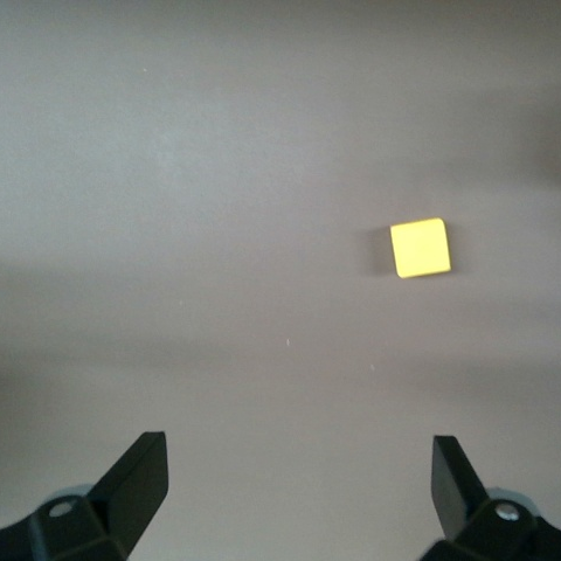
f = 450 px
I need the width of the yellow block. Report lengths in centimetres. 5.0
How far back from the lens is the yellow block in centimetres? 43.3
